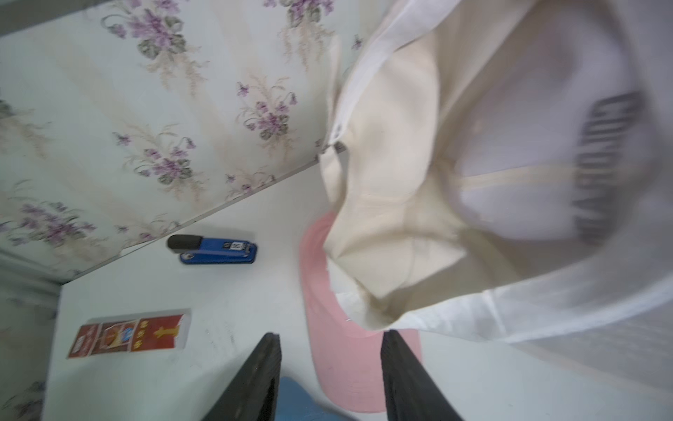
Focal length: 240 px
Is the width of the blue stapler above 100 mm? no
